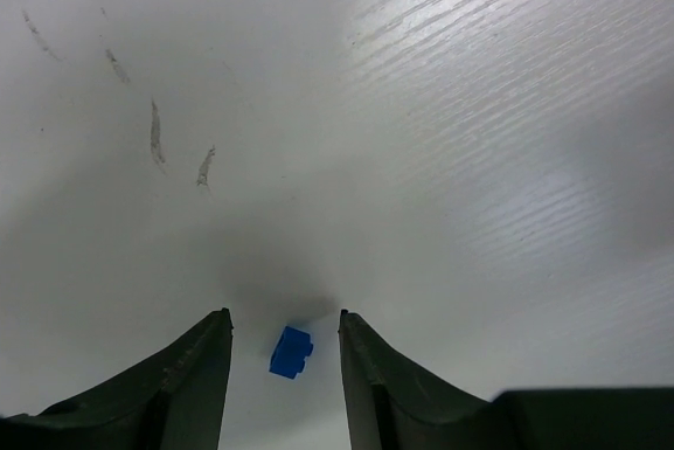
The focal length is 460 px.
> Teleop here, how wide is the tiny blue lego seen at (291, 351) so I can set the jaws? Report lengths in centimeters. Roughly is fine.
1 centimeter
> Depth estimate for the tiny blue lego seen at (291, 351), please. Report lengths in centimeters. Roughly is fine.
16 centimeters
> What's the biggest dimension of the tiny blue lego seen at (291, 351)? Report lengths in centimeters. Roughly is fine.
2 centimeters
